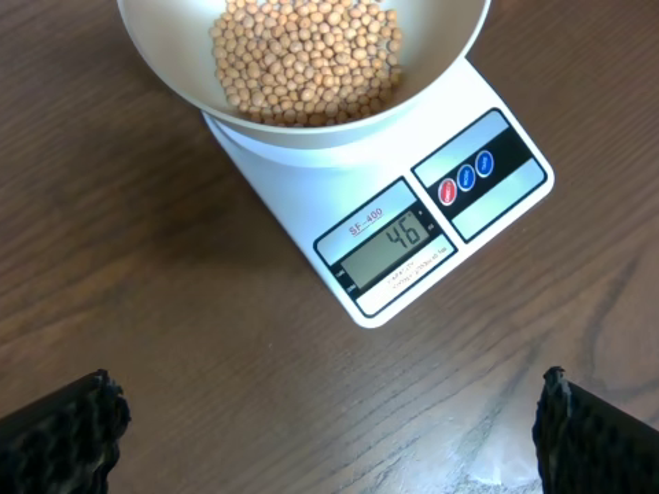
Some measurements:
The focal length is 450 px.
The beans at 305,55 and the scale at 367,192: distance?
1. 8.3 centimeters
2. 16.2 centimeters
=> 1. 8.3 centimeters
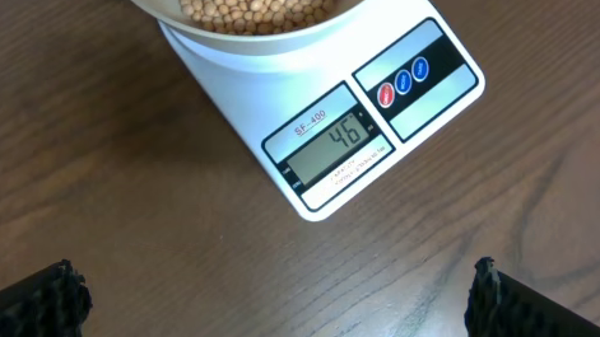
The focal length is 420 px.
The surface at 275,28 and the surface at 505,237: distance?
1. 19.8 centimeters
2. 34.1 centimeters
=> 1. 19.8 centimeters
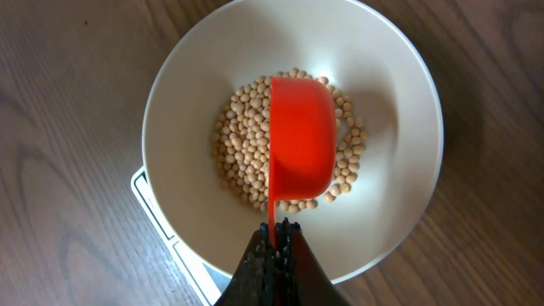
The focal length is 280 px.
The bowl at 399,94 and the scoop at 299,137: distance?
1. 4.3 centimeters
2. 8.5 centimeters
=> 2. 8.5 centimeters
